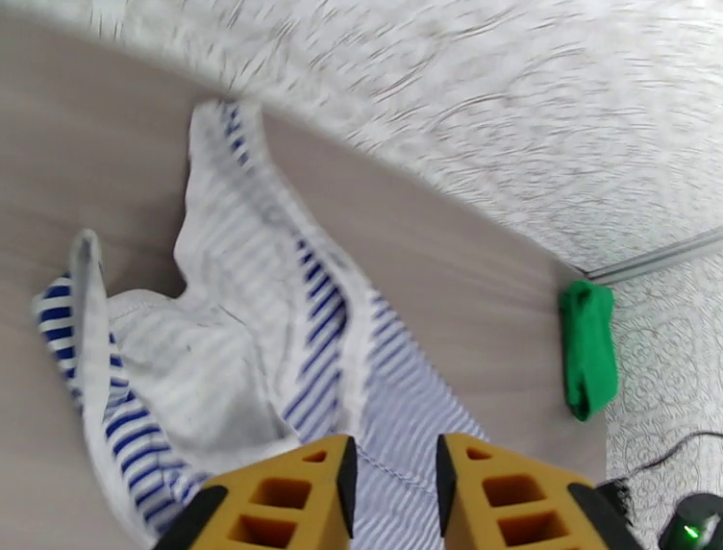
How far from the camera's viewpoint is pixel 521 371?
0.429m

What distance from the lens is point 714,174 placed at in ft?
1.102

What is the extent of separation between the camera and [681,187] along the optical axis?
1.228 ft

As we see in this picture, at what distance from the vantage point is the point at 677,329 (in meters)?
0.564

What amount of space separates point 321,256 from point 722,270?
731 millimetres

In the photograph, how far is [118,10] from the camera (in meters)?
0.172

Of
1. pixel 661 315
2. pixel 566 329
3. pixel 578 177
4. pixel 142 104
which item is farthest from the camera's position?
pixel 661 315

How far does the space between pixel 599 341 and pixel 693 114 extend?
0.386 meters

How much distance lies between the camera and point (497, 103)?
27.9 cm

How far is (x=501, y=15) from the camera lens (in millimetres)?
200

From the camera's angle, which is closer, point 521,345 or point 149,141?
point 149,141

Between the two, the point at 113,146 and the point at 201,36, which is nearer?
the point at 113,146

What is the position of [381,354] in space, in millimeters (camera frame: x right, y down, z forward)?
(13, 54, 276)

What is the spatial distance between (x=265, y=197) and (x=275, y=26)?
11.1 cm

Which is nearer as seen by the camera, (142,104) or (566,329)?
(142,104)

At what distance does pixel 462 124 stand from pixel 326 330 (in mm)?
194

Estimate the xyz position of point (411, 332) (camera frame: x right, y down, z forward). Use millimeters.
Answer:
(38, 44, 312)

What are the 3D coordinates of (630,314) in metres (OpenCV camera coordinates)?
(0.511, 0.081, 0.641)

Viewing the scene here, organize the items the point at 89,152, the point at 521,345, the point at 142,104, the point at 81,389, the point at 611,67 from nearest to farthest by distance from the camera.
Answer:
the point at 81,389 → the point at 89,152 → the point at 142,104 → the point at 611,67 → the point at 521,345

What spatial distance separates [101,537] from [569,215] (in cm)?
54.5

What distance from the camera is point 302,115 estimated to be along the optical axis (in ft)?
0.947

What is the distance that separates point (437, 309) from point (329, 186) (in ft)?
0.460

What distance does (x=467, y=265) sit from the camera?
39.5cm
